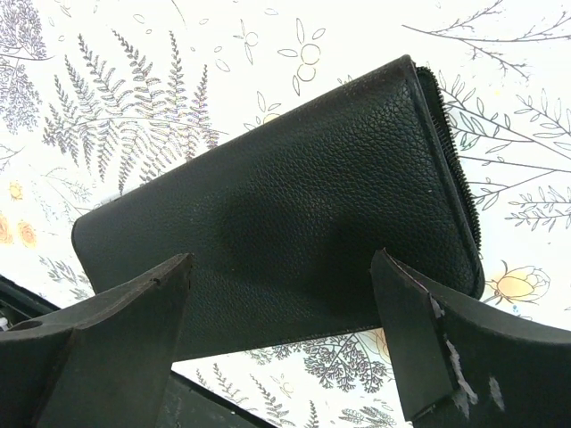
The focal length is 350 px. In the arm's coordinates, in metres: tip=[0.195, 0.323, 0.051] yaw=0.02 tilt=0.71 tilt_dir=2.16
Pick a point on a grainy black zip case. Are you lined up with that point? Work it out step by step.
Grainy black zip case: pixel (282, 213)
Spot straight below the gripper: (293, 253)
Gap right in the image: about -0.006 m
Gap up in the image: about 0.018 m
Image right, in the arm's axes = (cos(yaw), sin(yaw)) = (cos(0.02), sin(0.02)) = (1.000, 0.020)
Image up, in the arm's axes = (-sin(yaw), cos(yaw)) = (-0.020, 1.000)
Move = gap right * image right + gap up * image up = -0.006 * (1.000, 0.020) + 0.018 * (-0.020, 1.000) = (-0.006, 0.018) m
Goal = tip + move = (0.195, 0.323) + (-0.006, 0.018) = (0.189, 0.341) m
Distance to move = sqrt((-0.006)^2 + 0.018^2) = 0.019 m
Lined up (within 0.02 m)? 0.019 < 0.02, so yes
